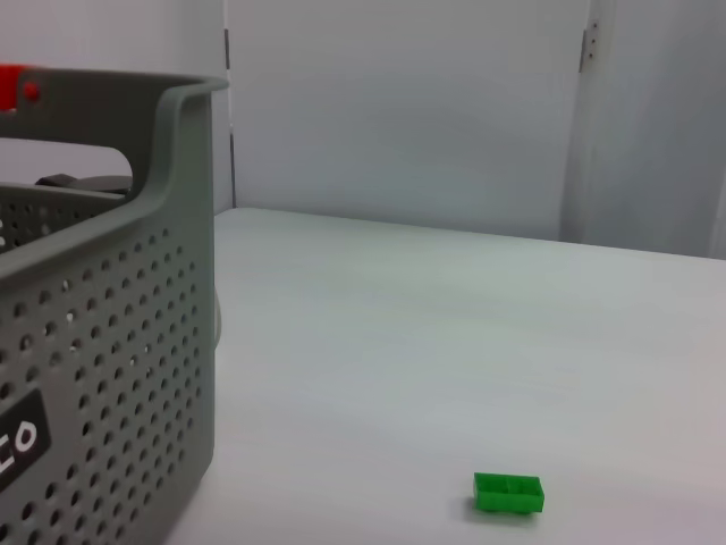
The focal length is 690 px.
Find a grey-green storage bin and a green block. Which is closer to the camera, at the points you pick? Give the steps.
Grey-green storage bin: at (107, 288), depth ≈ 23.5 cm
Green block: at (497, 493), depth ≈ 32.7 cm
Comparison: 23.5 < 32.7
Closer to the camera: grey-green storage bin
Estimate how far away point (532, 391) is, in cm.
43.8
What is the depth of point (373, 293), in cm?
58.8
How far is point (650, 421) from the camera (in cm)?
40.9
